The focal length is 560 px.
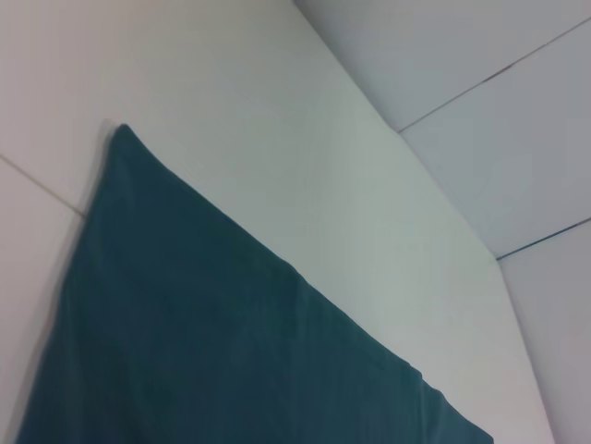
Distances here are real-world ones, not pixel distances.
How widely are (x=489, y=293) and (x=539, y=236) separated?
0.22m

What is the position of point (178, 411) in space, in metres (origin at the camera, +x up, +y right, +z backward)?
(-0.094, -0.056, -0.289)

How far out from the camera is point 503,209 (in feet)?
3.47

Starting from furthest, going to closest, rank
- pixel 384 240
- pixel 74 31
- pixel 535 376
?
pixel 535 376 > pixel 384 240 > pixel 74 31

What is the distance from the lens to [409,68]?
2.817 ft

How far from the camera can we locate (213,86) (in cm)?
48.5

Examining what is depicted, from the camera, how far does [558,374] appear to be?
0.95m

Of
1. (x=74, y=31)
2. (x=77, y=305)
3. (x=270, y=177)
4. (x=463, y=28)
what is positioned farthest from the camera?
(x=463, y=28)

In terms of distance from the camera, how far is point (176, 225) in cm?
35.5

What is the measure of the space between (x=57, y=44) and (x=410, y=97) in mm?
650

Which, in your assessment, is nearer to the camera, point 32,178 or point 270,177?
point 32,178

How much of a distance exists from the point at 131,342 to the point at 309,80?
1.621 feet

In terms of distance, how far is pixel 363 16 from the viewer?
80.5 centimetres

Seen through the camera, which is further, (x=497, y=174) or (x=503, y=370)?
(x=497, y=174)

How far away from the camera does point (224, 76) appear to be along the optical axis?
512 millimetres

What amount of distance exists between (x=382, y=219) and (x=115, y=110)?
404 millimetres

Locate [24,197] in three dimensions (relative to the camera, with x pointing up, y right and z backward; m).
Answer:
(0.014, -0.127, -0.272)

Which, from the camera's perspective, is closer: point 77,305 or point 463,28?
point 77,305

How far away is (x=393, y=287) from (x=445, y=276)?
0.21 m

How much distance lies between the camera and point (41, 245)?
0.27 meters

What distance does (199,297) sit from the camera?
341 millimetres

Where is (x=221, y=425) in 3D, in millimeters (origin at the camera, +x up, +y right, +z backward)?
(-109, -37, -309)

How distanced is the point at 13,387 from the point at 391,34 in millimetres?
732
